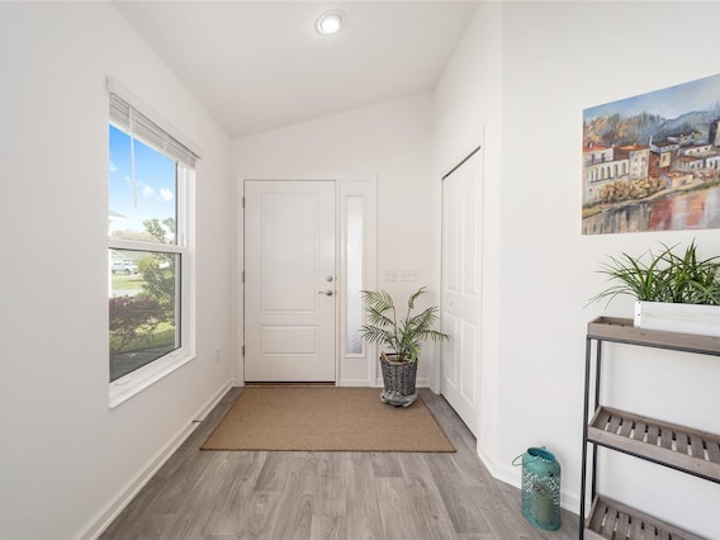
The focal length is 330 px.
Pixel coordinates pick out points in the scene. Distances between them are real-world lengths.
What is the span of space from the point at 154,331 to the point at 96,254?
0.77 meters

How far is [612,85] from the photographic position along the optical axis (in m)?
1.57

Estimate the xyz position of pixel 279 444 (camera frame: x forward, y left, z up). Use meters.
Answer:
(2.18, 0.54, -1.16)

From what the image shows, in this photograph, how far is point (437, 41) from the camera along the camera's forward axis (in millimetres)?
2407

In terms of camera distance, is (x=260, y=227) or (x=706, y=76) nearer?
(x=706, y=76)

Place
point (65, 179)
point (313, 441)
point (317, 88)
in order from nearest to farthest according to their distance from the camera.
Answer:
point (65, 179) → point (313, 441) → point (317, 88)

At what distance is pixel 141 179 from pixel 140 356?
1.06m

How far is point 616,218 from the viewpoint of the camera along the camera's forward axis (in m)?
1.55

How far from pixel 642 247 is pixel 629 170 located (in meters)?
0.35

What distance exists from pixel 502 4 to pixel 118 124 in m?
2.12

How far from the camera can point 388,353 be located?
3.18 m

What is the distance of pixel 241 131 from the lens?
306cm

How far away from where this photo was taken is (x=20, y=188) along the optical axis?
108cm

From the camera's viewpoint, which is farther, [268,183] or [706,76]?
[268,183]

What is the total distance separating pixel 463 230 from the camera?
254cm

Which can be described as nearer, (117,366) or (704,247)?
(704,247)

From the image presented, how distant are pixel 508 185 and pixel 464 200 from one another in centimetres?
67

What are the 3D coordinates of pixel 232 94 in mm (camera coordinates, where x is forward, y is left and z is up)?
(2455, 965, 1319)

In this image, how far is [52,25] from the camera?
1.20 metres

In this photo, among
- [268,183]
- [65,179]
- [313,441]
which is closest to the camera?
[65,179]

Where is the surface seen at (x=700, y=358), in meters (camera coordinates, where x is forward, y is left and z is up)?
(1.37, -1.34, -0.35)

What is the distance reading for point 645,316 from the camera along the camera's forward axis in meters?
1.30

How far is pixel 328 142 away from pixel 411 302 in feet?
5.66
